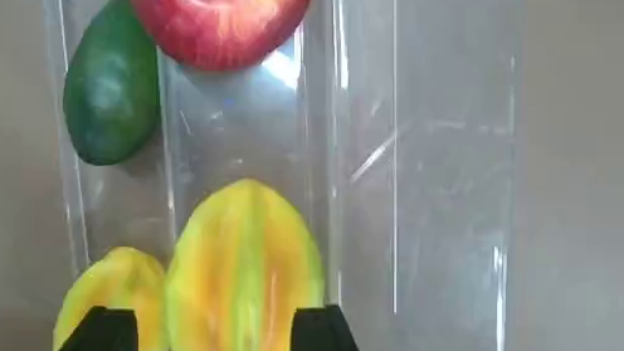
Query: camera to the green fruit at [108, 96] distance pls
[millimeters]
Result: 264 mm
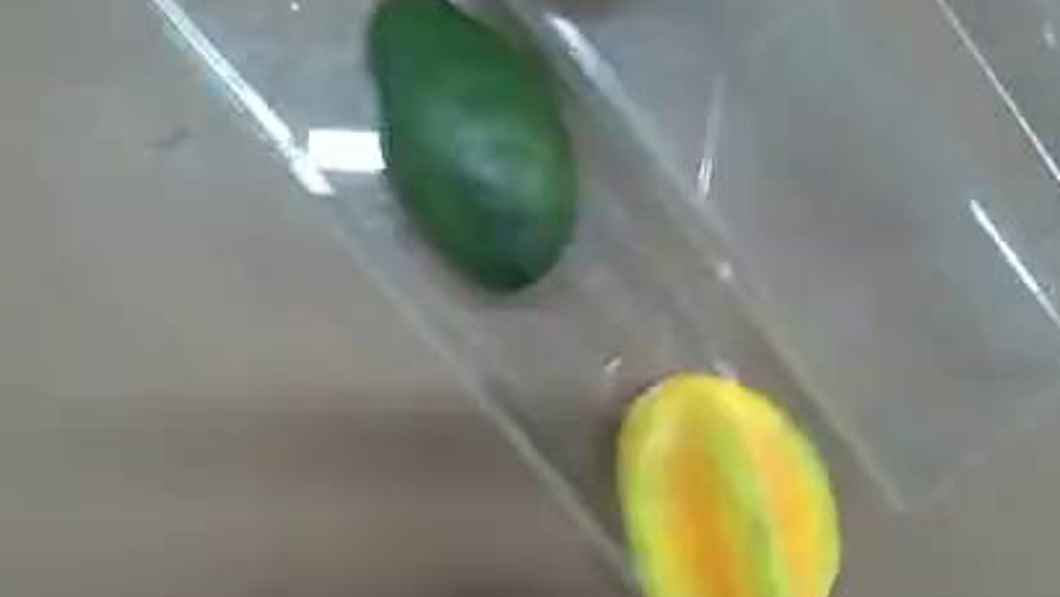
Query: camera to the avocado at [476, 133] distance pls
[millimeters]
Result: 295 mm
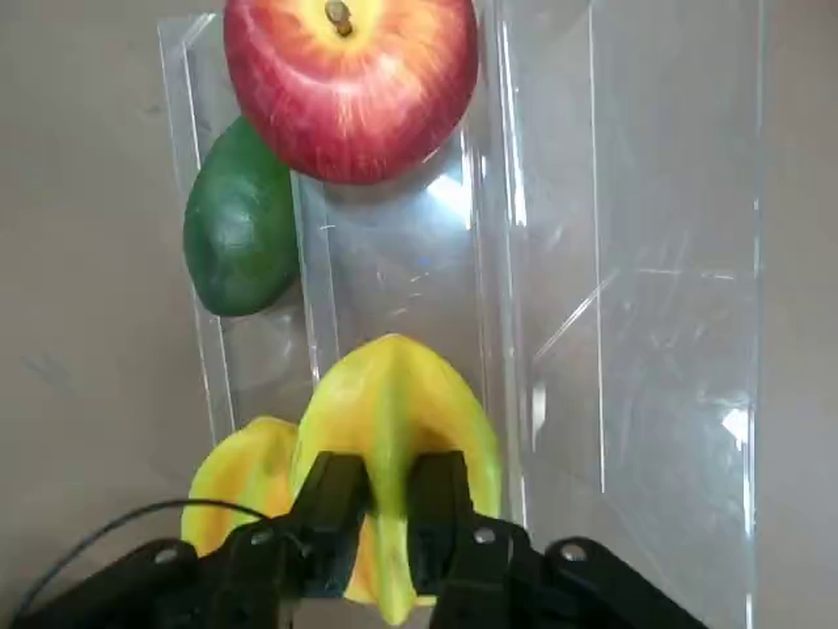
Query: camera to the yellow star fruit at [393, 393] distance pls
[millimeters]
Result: 152 mm
